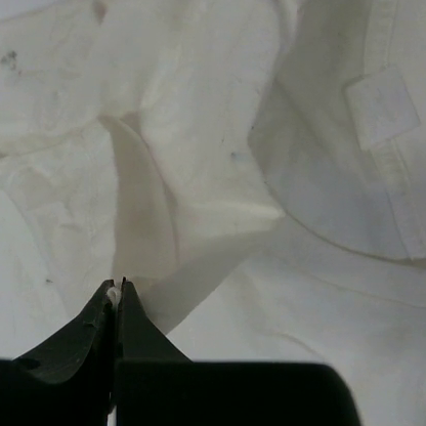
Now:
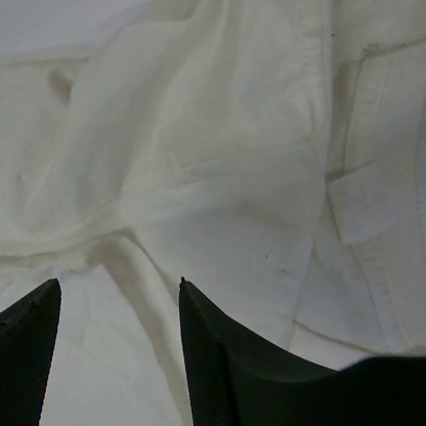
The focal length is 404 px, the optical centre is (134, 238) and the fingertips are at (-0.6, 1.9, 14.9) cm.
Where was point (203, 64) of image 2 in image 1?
out of view
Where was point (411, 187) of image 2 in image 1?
out of view
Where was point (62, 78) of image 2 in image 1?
[101, 3]
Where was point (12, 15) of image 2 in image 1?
out of view
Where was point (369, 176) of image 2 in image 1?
[386, 79]
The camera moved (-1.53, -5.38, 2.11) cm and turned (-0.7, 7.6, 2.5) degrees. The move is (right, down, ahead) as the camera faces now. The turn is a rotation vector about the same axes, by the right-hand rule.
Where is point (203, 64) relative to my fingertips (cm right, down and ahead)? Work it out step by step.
In image 1: out of view, so can't triangulate
Estimated depth ≈ 18.8 cm
Right of the camera = (x − centre x) × depth ÷ focal length = (203 − 134) × 18.8 ÷ 404 = 3.2 cm
Down from the camera = (y − centre y) × depth ÷ focal length = (64 − 238) × 18.8 ÷ 404 = -8.1 cm
Offset = (right, down, depth) − fingertips = (3.2, -8.1, 18.8) − (-0.6, 1.9, 14.9) = (3.8, -10.0, 3.9) cm
Between the fingers? no
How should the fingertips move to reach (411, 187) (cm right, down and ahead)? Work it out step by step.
In image 1: out of view, so can't triangulate
Estimated depth ≈ 17.4 cm
Right of the camera ≈ 12.1 cm
Down from the camera ≈ -2.2 cm
Offset = (right, down, depth) − fingertips = (12.1, -2.2, 17.4) − (-0.6, 1.9, 14.9) = (12.7, -4.1, 2.5) cm
Between the fingers? no
